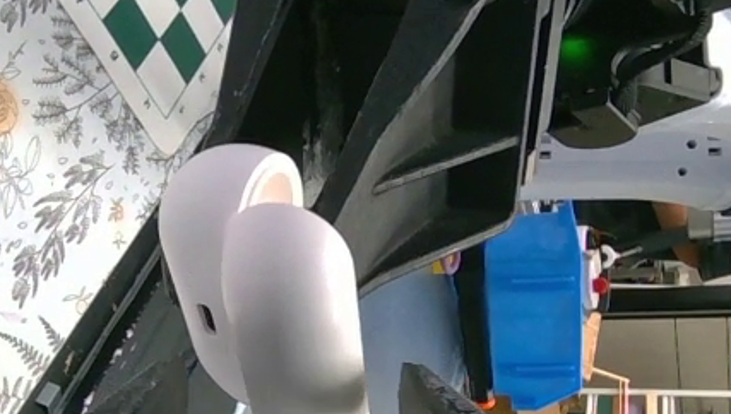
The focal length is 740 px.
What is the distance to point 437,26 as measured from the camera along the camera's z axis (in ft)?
0.54

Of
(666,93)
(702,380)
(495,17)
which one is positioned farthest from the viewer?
(702,380)

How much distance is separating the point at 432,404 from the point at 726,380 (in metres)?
4.57

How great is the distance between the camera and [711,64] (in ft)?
1.09

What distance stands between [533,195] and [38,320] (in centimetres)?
32.1

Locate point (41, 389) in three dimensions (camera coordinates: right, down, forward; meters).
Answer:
(-0.170, 0.095, 0.366)

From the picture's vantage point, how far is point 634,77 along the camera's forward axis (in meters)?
0.29

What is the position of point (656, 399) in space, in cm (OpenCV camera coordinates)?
(155.9, 104.4, 401.7)

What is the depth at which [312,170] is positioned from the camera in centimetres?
19.7

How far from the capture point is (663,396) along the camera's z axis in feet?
13.09

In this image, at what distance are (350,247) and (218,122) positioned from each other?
1.68 inches

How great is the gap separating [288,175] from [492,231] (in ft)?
0.24

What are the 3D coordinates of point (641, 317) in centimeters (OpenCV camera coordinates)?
(168.3, 68.9, 463.4)

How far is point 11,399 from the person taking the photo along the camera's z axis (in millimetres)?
345

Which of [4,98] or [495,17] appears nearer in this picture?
[495,17]

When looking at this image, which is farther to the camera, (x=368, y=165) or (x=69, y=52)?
(x=69, y=52)

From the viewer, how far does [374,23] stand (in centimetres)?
19.5

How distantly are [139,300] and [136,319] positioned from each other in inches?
0.50

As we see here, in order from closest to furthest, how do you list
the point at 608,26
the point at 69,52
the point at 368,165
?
the point at 368,165, the point at 608,26, the point at 69,52

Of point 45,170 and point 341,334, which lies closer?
point 341,334

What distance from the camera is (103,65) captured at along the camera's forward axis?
43.7 centimetres

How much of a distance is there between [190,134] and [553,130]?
27.4cm

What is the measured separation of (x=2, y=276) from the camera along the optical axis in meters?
0.35
